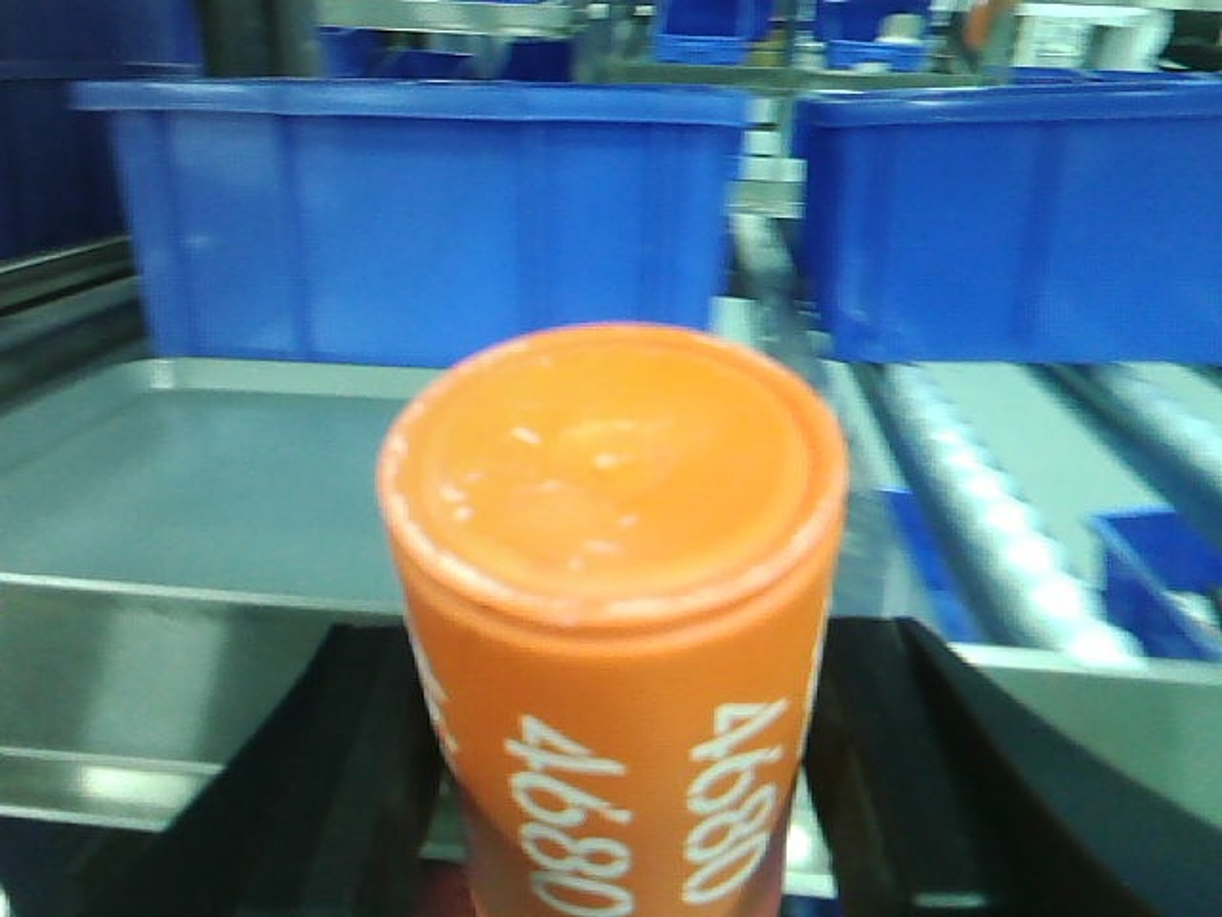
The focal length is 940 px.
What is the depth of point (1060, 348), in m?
0.632
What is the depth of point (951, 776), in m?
0.087
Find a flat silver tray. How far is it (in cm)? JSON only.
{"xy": [210, 478], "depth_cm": 42.1}
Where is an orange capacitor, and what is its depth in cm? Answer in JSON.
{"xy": [611, 478], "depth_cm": 8.7}
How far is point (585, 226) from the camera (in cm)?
49.4
